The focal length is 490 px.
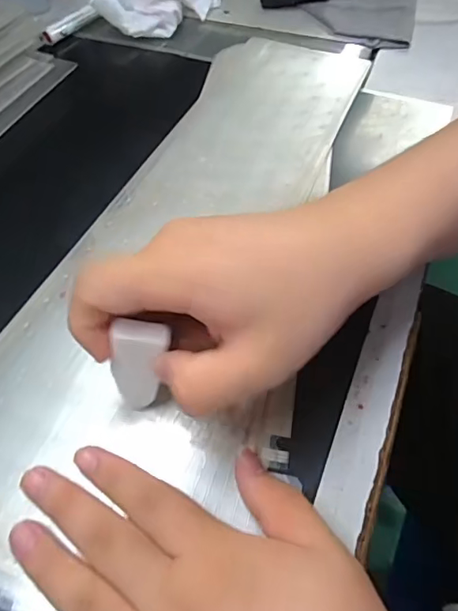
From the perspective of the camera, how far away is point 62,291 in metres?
0.30

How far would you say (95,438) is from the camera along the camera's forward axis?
253 mm

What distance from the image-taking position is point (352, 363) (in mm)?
274

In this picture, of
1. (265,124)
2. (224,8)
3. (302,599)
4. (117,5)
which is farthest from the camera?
(224,8)

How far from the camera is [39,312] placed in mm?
291

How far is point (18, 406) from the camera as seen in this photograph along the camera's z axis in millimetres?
263

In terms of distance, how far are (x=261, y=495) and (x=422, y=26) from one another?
438mm

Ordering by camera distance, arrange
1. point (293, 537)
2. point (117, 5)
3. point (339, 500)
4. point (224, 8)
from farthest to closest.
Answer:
point (224, 8)
point (117, 5)
point (339, 500)
point (293, 537)

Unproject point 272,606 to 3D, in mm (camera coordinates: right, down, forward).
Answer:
(14, 98, 186)

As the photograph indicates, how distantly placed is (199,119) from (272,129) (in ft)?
0.20

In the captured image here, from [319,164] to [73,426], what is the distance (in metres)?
0.23

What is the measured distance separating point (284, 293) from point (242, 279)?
0.061 ft

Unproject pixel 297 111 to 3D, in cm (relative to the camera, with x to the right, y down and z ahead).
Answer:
(5.3, -15.4, 37.0)

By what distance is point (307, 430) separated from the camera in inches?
10.09

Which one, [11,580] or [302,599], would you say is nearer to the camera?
[302,599]

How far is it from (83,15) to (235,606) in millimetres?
494

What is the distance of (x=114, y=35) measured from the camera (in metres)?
0.44

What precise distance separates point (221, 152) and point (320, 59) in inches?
5.64

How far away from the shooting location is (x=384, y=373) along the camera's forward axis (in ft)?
0.87

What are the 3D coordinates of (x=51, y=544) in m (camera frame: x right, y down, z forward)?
(-0.074, 0.096, 0.221)

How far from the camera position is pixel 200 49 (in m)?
0.44

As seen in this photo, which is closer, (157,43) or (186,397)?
(186,397)

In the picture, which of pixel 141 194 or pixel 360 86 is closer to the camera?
pixel 141 194
